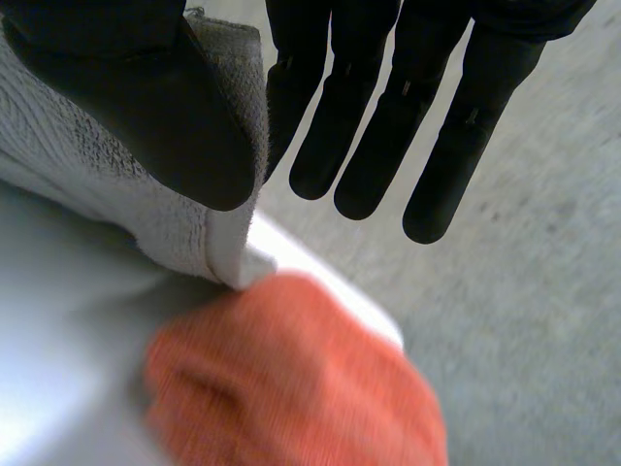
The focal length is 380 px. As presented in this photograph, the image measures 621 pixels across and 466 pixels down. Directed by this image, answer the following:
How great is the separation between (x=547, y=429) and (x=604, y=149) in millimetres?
422

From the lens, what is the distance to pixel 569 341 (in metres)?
0.540

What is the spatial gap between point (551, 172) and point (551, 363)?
28.1 cm

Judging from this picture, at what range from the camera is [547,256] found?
20.39 inches

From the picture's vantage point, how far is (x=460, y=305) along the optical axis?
55.6 cm

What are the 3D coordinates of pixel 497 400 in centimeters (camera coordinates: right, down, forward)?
(29.4, 26.4, 58.5)

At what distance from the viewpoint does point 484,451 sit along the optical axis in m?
0.614

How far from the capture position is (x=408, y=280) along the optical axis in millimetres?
560

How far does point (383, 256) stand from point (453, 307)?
0.416ft

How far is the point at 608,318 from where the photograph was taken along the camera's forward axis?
0.522 meters

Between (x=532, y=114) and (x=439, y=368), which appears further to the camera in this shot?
(x=439, y=368)

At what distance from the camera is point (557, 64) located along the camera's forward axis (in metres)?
0.460

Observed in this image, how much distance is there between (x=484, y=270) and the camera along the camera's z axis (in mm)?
537

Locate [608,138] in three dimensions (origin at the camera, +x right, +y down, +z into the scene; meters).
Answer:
(0.372, -0.113, 0.467)

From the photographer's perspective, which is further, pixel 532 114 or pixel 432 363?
pixel 432 363

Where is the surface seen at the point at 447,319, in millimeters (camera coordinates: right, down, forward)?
(208, 133, 565)

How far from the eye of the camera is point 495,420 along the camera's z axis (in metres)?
0.595

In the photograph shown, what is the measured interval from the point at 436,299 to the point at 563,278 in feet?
0.561

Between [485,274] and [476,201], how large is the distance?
0.106 meters

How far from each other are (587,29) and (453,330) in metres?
0.420
